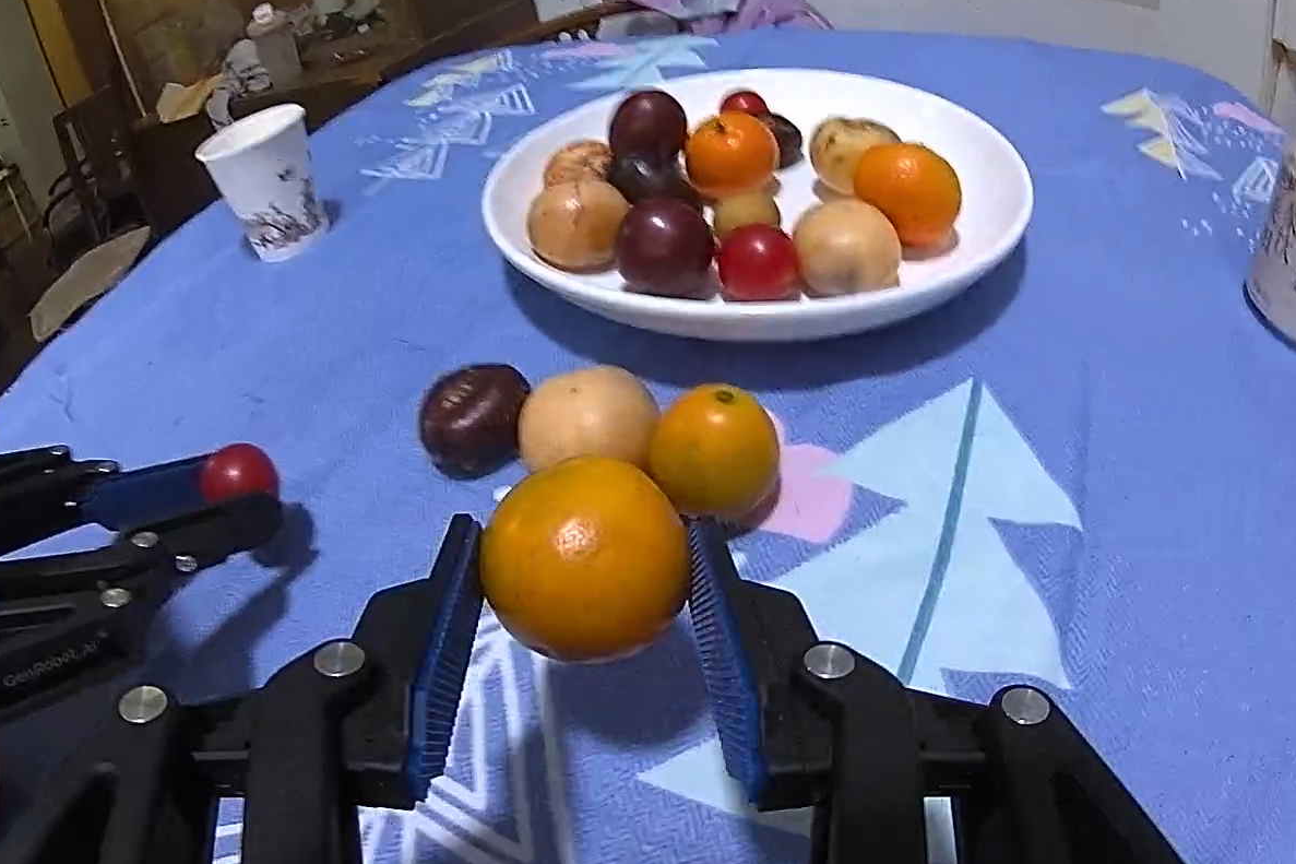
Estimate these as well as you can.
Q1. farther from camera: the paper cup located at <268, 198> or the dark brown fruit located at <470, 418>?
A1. The paper cup is more distant.

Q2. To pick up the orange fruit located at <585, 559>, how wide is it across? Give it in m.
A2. The orange fruit located at <585, 559>: about 0.036 m.

